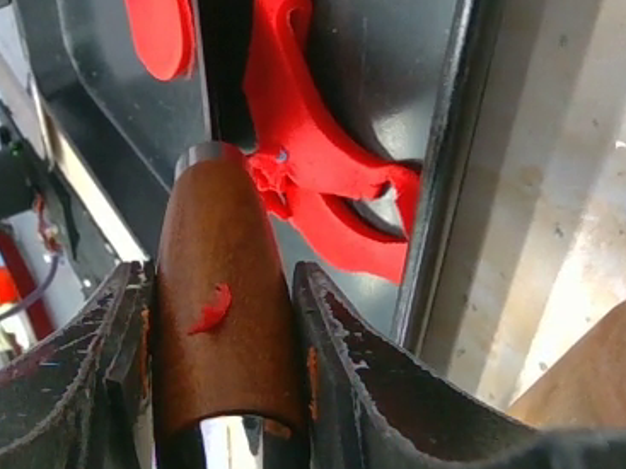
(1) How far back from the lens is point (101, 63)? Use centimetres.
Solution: around 38.8cm
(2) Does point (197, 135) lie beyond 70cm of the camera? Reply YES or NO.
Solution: NO
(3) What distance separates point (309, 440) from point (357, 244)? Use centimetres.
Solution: around 12.2cm
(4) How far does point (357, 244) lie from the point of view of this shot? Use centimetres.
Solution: around 21.7cm
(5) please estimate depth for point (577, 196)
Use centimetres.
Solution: around 14.9cm
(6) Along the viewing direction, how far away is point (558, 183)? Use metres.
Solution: around 0.152m
